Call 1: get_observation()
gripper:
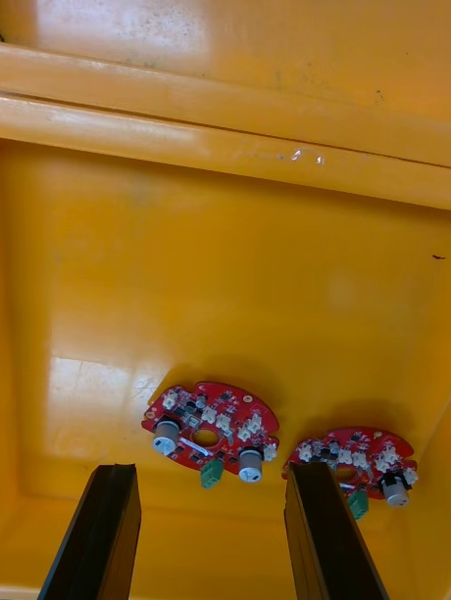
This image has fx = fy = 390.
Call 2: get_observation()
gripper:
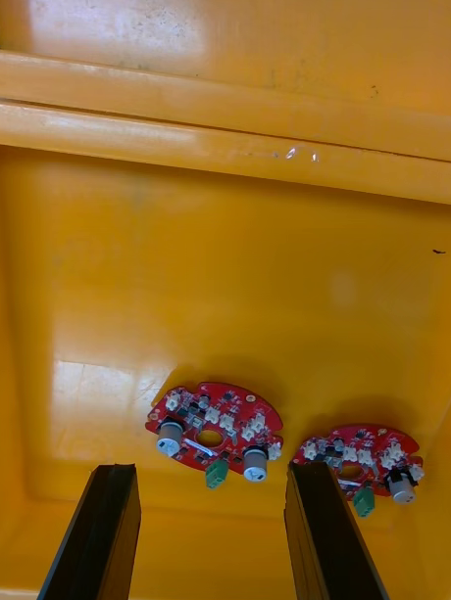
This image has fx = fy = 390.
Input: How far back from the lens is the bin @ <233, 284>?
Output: 0.234 metres
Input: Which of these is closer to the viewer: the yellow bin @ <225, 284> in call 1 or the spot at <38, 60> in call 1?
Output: the spot at <38, 60> in call 1
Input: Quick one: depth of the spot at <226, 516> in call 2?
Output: 0.317 metres
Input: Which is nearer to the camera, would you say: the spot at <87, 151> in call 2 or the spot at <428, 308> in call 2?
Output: the spot at <87, 151> in call 2
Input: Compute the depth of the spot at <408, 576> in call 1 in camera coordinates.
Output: 0.297 metres
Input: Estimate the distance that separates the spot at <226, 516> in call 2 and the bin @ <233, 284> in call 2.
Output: 0.205 metres
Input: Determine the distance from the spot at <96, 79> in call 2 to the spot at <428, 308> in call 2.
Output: 0.221 metres
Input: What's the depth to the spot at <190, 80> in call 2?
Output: 0.134 metres
